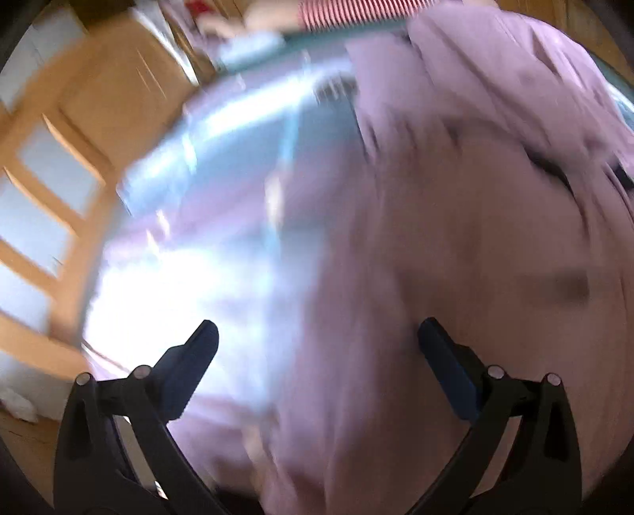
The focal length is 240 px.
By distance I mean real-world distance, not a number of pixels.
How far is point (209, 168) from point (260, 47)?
0.696m

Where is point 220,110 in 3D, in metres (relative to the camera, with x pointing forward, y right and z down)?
(0.407, -0.197, -0.289)

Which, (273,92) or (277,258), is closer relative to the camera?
(277,258)

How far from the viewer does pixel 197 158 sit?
36.2cm

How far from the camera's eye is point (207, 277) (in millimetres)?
216

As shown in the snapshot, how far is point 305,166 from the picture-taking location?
247mm

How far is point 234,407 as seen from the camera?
0.147 metres

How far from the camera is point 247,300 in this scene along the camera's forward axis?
18.8 centimetres

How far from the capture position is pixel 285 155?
0.903 ft

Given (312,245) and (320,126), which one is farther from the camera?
(320,126)

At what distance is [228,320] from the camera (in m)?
0.185

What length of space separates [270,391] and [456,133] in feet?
0.826

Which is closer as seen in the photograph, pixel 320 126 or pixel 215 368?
pixel 215 368

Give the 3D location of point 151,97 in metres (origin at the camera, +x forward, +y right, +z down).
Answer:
(0.474, -0.484, -0.449)

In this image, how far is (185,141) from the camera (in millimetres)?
367

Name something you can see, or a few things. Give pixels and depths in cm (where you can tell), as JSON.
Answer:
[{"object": "large pink garment", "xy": [476, 246]}, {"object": "bedspread", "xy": [222, 206], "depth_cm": 25.8}]

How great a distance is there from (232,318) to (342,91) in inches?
13.96

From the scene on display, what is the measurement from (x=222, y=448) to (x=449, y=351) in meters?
0.176
